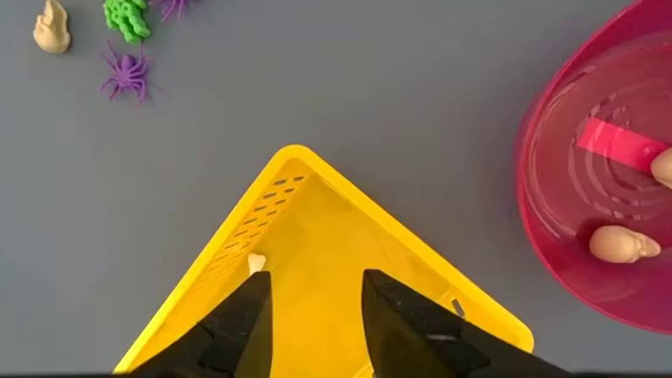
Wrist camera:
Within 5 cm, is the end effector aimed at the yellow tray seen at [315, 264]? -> Yes.
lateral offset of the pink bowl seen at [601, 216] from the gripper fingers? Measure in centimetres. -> Right: 12.6 cm.
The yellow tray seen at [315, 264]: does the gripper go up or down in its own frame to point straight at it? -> Down.
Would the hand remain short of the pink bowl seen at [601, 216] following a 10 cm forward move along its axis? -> No.
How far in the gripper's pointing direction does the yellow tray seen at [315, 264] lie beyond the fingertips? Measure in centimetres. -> 9.4 cm.
